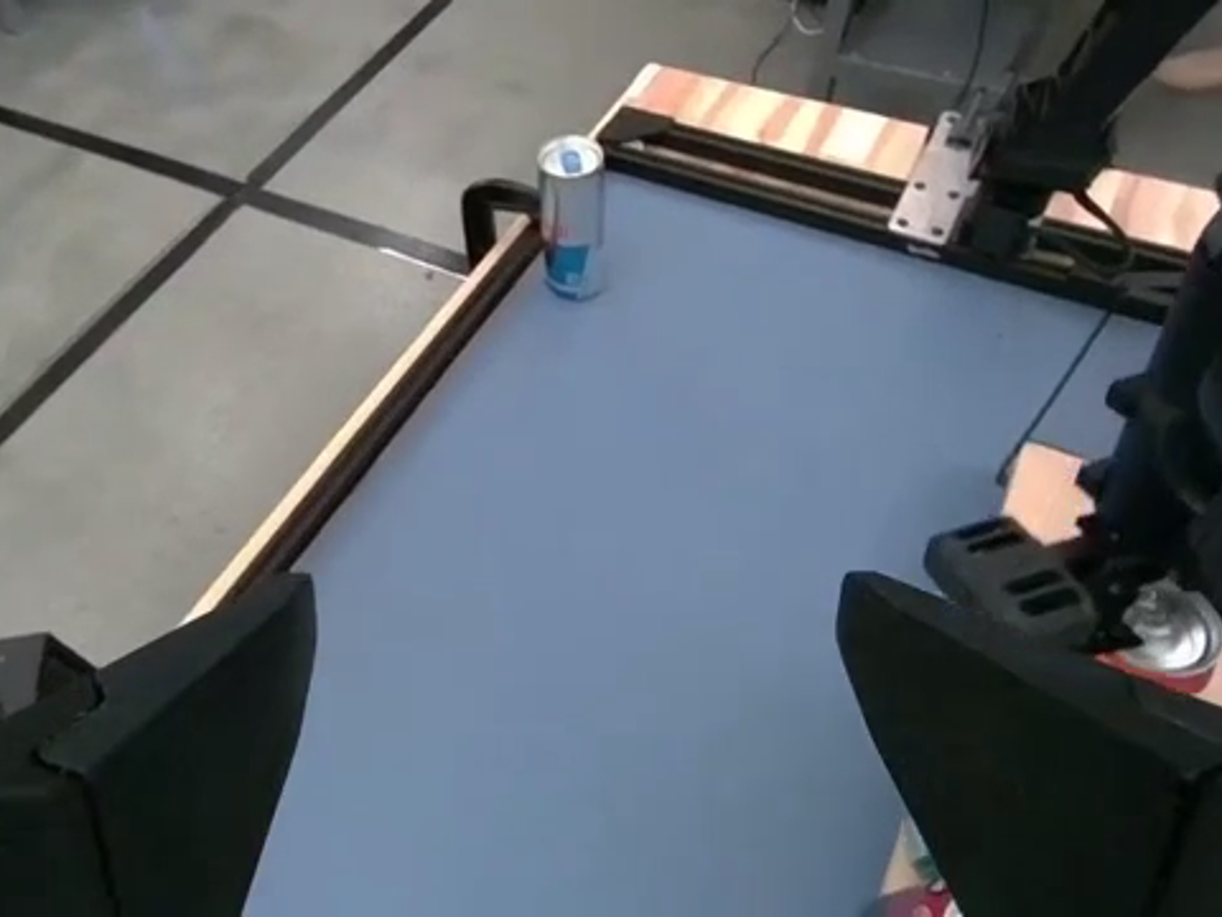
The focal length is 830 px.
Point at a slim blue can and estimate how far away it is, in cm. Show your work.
Position in the image: (571, 156)
Edges: (571, 136), (571, 299)
Size in pixels = 299 - 136 = 163 px
Actual size ~ 14.0 cm
Distance from the camera = focal length * actual size / size in pixels = 830 * 14.0 / 163 = 71.3 cm
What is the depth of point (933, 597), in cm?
9.5
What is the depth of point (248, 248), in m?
2.196
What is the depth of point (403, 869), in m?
0.491
